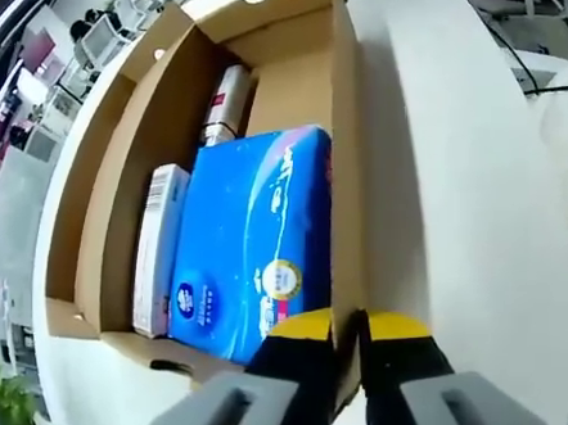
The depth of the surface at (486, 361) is 11.7 centimetres.
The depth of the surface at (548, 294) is 10.8 centimetres.
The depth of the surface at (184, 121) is 22.6 centimetres.
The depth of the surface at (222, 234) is 15.1 centimetres.
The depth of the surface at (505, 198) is 14.1 centimetres.
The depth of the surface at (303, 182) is 14.3 centimetres.
